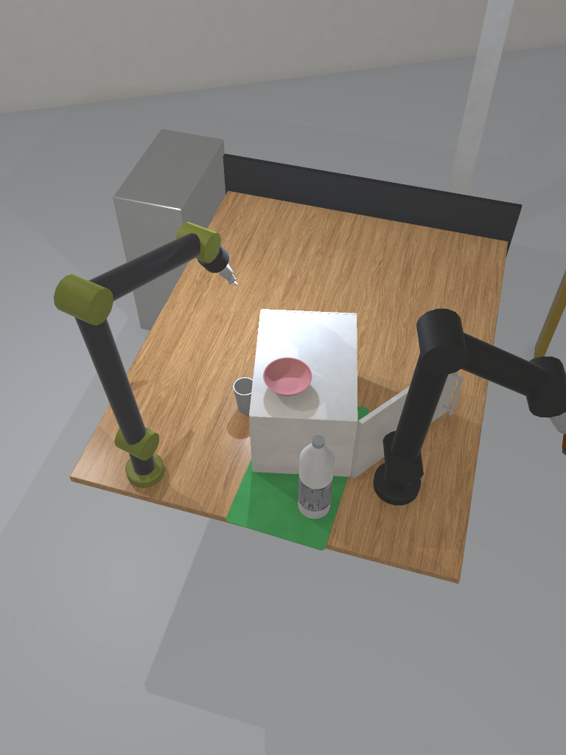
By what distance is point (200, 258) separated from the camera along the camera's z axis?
72.39 inches

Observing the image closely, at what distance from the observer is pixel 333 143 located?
4234 millimetres

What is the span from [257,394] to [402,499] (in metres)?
0.490

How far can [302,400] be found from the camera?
1.894 m

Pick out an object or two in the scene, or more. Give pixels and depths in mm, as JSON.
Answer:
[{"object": "cup", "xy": [243, 394], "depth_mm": 2197}, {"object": "bowl", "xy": [287, 376], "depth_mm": 1941}]

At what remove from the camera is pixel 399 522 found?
1969mm

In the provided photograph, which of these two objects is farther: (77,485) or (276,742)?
(77,485)

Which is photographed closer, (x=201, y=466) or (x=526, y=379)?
(x=526, y=379)

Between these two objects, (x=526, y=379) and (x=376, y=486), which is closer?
(x=526, y=379)

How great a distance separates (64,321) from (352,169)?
1.818 meters

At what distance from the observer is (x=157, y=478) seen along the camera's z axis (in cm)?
202.7

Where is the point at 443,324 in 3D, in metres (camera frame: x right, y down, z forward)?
(0.340, -0.112, 1.544)

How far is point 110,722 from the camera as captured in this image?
224.0cm

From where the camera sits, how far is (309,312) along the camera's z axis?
2.098 m

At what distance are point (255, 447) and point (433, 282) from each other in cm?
100.1

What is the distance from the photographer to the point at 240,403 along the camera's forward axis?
7.065 ft

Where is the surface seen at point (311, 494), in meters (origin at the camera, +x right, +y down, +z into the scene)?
(0.073, 0.301, 1.876)

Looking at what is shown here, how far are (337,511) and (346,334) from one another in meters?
0.490
